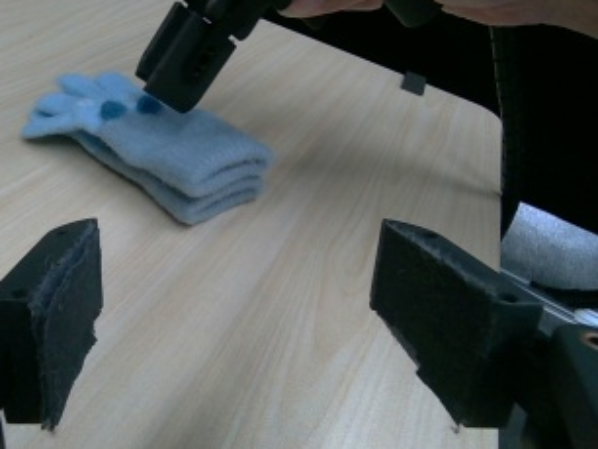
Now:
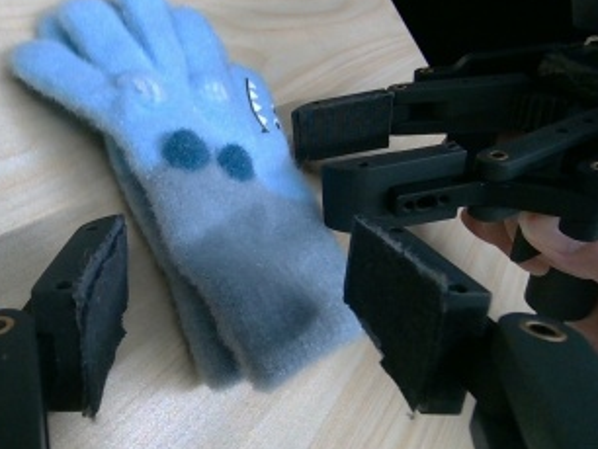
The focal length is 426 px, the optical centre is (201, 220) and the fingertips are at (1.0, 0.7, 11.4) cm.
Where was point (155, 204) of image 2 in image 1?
[109, 142]
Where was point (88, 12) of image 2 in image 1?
[49, 97]
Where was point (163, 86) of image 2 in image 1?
[92, 100]
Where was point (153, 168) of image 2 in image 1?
[99, 125]
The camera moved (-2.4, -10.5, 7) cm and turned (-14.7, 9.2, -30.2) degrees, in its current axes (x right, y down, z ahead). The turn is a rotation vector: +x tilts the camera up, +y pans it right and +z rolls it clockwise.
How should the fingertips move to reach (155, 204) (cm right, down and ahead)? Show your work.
Same point in image 1: (109, 142)
Lens distortion: small
With the camera's turn undone = (109, 142) rotated by (14.7, -9.2, 30.2) degrees = (115, -42)
Parallax in y = -42 − 204 = -246 px
Pixels from centre = -42 − 220 = -262 px
Depth = (focal length × move down − pixels from centre × move ahead) ÷ parallax = (426 × (-10.5) − (-262) × 7) ÷ (-246) = (-4473 − (-1834)) ÷ (-246) = -2639 ÷ (-246) = 10.7 cm
Right of the camera = (x − centre x) × depth ÷ focal length = (155 − 201) × 10.7 ÷ 426 = -1.2 cm
Down from the camera = (y − centre y) × depth ÷ focal length = (204 − 220) × 10.7 ÷ 426 = -0.4 cm
From the fingertips = (right, down, depth) − fingertips = (-1.2, -0.4, 10.7) − (1.0, 0.7, 11.4) = (-2.2, -1.1, -0.7) cm
If I closed now, would that point be between the fingertips? maybe
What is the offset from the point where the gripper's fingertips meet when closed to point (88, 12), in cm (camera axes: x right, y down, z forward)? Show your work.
Same point in image 1: (49, 97)
Lens distortion: small
With the camera's turn undone = (49, 97) rotated by (14.7, -9.2, 30.2) degrees = (76, -139)
Parallax in y = -139 − 12 = -151 px
Pixels from centre = -139 − 220 = -359 px
Depth = (focal length × move down − pixels from centre × move ahead) ÷ parallax = (426 × (-10.5) − (-359) × 7) ÷ (-151) = (-4473 − (-2513)) ÷ (-151) = -1960 ÷ (-151) = 13.0 cm
Right of the camera = (x − centre x) × depth ÷ focal length = (88 − 201) × 13.0 ÷ 426 = -3.4 cm
Down from the camera = (y − centre y) × depth ÷ focal length = (12 − 220) × 13.0 ÷ 426 = -6.3 cm
From the fingertips = (right, down, depth) − fingertips = (-3.4, -6.3, 13.0) − (1.0, 0.7, 11.4) = (-4.4, -7.0, 1.6) cm
If I closed now, would that point be between the fingertips? no
